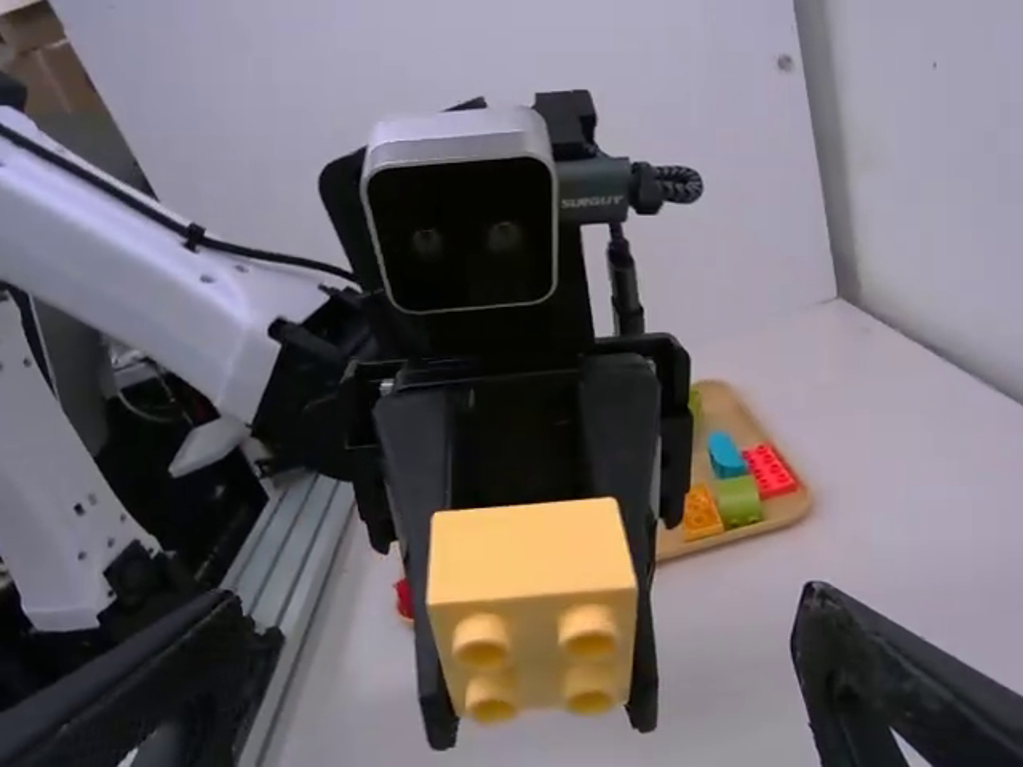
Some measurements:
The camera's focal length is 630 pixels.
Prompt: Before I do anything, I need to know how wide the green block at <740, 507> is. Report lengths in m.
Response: I'd estimate 0.033 m.

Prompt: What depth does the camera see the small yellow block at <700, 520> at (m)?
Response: It's roughly 0.521 m from the lens.

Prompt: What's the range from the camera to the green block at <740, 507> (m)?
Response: Its depth is about 0.518 m.

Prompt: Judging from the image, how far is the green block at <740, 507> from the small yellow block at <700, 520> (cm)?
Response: It's about 3.4 cm.

